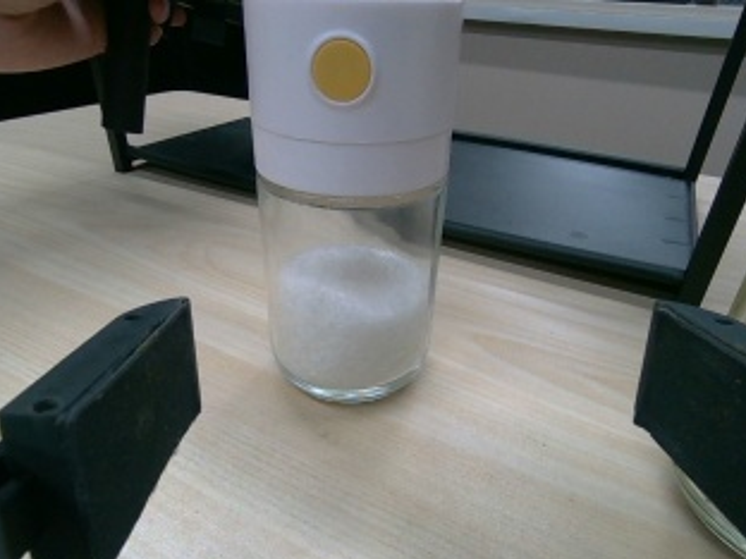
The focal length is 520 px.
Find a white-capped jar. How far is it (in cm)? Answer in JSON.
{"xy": [352, 58], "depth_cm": 12.1}
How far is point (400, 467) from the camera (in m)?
0.165
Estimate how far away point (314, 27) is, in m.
0.119
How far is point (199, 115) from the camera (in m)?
0.564
